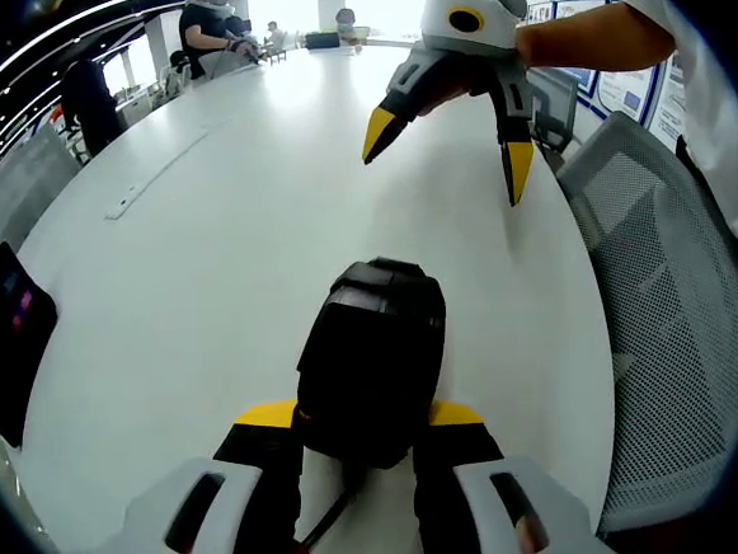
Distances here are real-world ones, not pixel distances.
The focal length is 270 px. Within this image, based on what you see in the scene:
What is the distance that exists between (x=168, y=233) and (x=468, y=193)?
33.0cm

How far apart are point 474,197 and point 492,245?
0.069 metres

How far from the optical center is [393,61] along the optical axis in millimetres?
840

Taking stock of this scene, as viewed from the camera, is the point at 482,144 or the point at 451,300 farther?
the point at 482,144

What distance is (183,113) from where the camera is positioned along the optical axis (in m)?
0.528

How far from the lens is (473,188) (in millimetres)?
271

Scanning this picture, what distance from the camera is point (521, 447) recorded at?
127mm

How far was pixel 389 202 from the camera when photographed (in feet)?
0.824

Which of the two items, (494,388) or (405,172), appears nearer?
(494,388)

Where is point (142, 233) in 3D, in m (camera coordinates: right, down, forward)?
(-0.270, -0.053, 0.233)

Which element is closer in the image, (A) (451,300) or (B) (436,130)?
(A) (451,300)

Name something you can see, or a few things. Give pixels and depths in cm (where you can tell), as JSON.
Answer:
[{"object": "case", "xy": [372, 356], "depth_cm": 7.3}, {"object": "grey mesh chair", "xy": [680, 351]}]

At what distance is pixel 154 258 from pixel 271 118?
13.16 inches

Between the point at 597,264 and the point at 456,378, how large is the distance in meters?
0.230

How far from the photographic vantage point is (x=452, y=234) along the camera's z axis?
0.228 meters

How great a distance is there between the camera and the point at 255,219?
9.36 inches

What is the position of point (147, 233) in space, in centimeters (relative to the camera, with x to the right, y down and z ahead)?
(-25.9, -5.2, 23.2)

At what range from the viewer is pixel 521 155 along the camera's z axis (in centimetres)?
17.4
